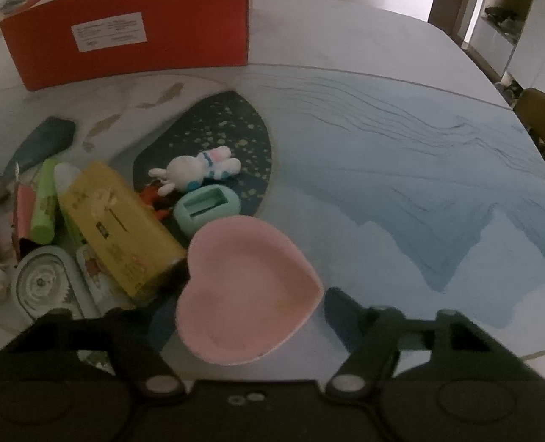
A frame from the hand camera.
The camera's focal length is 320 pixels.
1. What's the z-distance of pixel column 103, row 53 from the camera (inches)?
9.9 inches
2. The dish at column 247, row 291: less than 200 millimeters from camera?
yes
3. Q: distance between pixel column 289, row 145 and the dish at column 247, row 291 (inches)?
4.8 inches
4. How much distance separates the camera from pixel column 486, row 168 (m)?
0.229 meters
